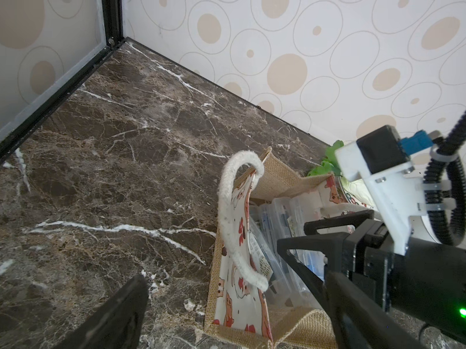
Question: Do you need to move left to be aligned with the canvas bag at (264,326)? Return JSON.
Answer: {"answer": false}

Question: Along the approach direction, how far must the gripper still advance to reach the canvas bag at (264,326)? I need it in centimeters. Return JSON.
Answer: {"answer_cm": 3.9}

